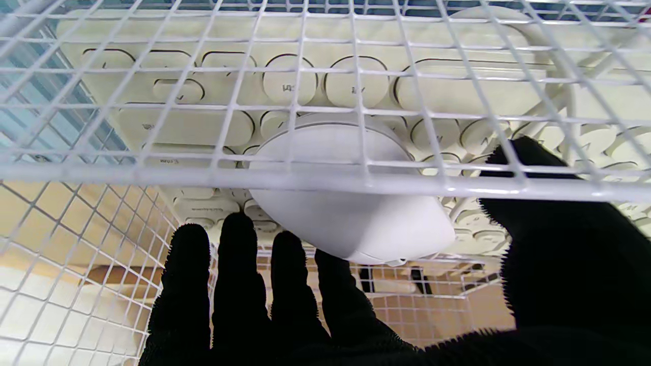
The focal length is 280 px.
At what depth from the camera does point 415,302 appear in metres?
0.421

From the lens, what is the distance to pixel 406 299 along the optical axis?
0.426 m

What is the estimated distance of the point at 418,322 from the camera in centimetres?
41.1

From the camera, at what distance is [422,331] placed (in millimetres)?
403

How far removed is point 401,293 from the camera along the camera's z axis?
42.0 cm

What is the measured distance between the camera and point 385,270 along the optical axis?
43.5cm
